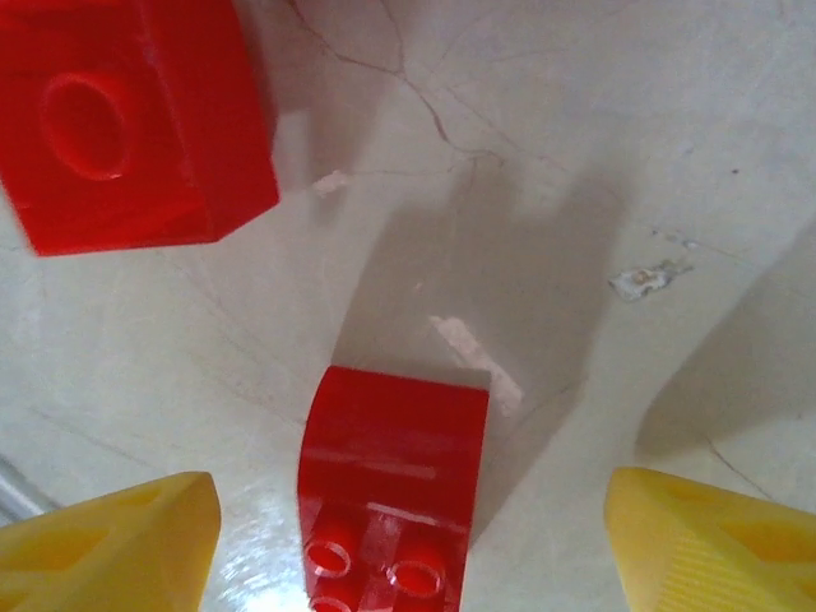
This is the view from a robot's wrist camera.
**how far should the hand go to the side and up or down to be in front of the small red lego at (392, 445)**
left 0.3 cm, then up 1.4 cm

